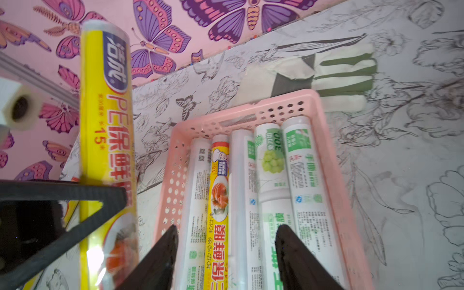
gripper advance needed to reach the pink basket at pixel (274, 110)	19.4 cm
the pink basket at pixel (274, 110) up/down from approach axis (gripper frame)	up 1.4 cm
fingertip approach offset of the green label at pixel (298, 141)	15.6 cm
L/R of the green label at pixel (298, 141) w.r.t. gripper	right
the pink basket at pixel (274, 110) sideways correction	right 7.3 cm
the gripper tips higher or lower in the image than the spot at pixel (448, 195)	lower
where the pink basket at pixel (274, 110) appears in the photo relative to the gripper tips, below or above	above
